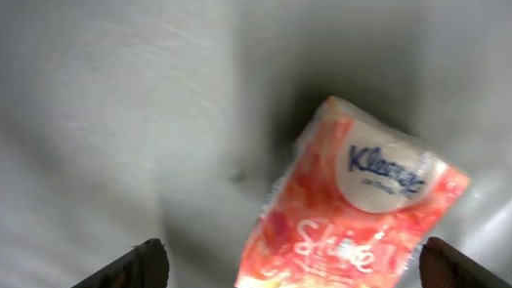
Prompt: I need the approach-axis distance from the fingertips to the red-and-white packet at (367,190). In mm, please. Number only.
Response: 16

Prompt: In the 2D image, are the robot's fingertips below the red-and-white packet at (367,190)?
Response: yes

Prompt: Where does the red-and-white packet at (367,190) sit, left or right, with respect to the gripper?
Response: right

